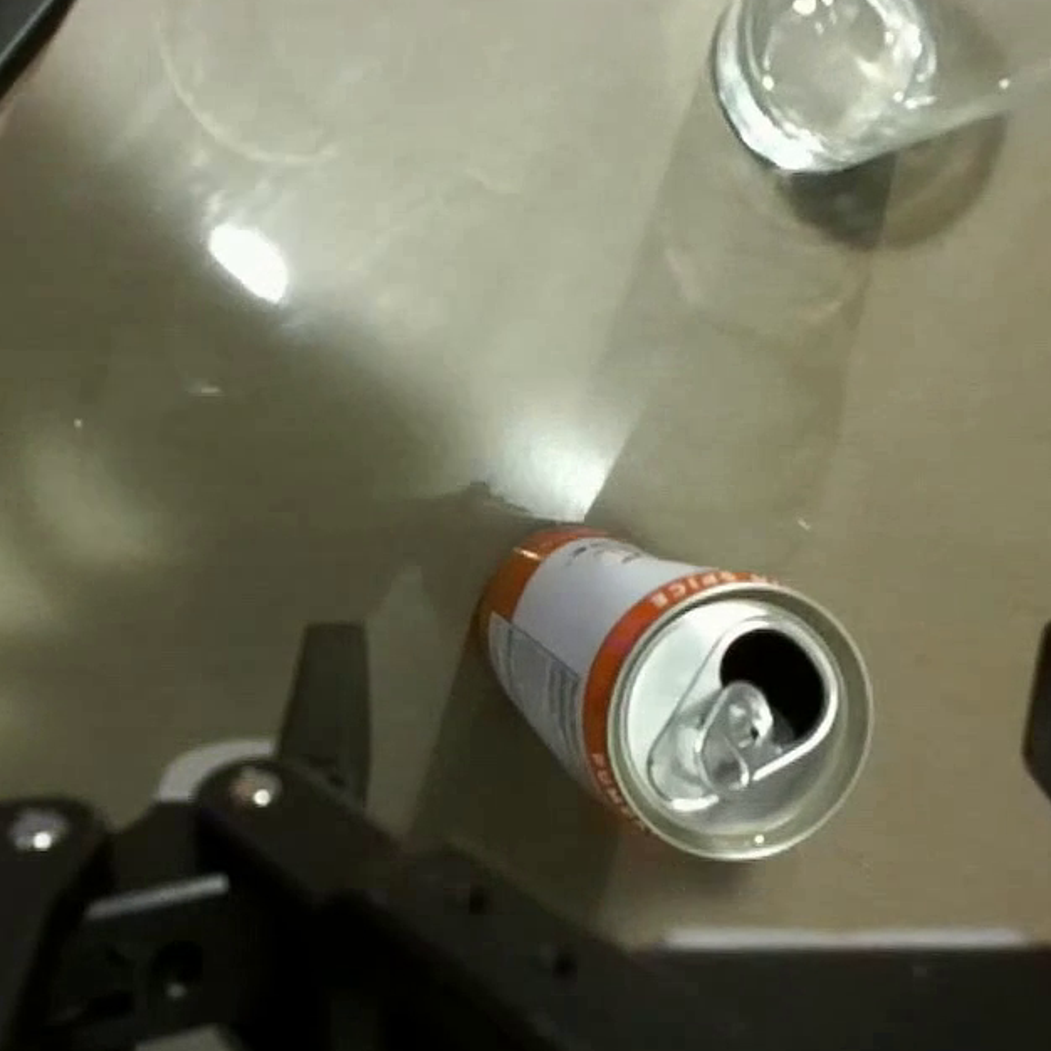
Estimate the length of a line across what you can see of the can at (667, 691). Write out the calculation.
True span ≈ 5.2 cm
Opposite edges: (621, 816), (714, 568)
Span in pixels = √((714 - 621)² + (816 - 568)²) = 265 px
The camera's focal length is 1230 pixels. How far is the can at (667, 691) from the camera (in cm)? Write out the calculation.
Depth = focal length · true span / span in pixels = 1230 · 5.2 / 265 = 24.1 cm
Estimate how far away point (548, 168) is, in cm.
34.9
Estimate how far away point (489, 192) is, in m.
0.347
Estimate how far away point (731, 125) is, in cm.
35.7
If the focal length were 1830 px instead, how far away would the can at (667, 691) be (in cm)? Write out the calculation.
Depth = focal length · true span / span in pixels = 1830 · 5.2 / 265 = 35.9 cm
